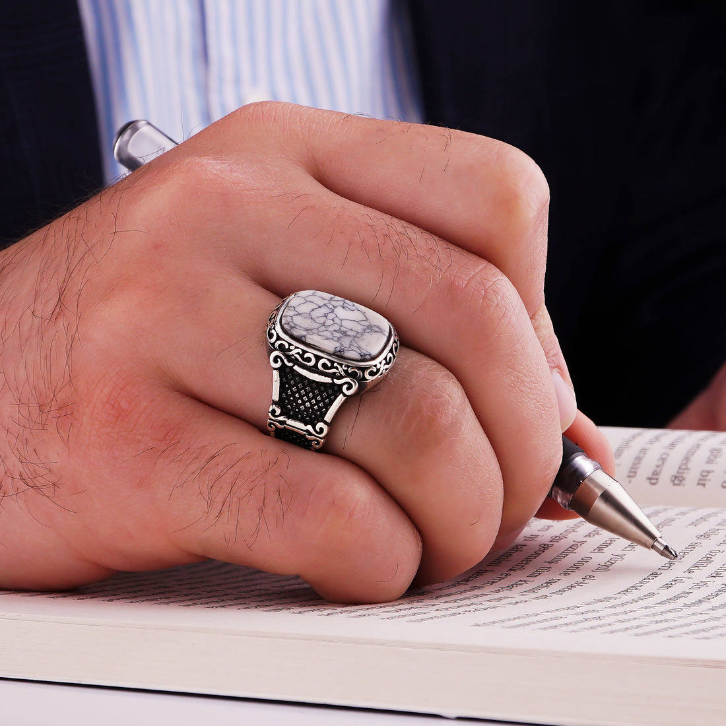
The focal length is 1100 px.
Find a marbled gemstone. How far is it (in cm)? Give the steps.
Location: (334, 326)
Endpoints: (282, 309), (385, 342)
Size in the image = √((385 − 282)² + (342 − 309)²) = 108 px
Physical size ≈ 1.8 cm
Depth = focal length × physical size ÷ size in the image = 1100 × 1.8 ÷ 108 = 18.3 cm
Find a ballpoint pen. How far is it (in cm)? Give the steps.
Location: (575, 468)
Endpoints: (122, 129), (675, 556)
Size in the image = √((675 − 122)² + (556 − 129)²) = 699 px
Physical size ≈ 13.6 cm
Depth = focal length × physical size ÷ size in the image = 1100 × 13.6 ÷ 699 = 21.4 cm
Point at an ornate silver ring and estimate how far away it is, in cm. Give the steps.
Location: (322, 361)
Endpoints: (283, 439), (351, 303)
Size in the image = √((351 − 283)² + (439 − 303)²) = 152 px
Physical size ≈ 2.6 cm
Depth = focal length × physical size ÷ size in the image = 1100 × 2.6 ÷ 152 = 18.8 cm
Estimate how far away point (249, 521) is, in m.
0.190
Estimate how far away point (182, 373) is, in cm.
19.9
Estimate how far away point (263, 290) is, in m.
0.200
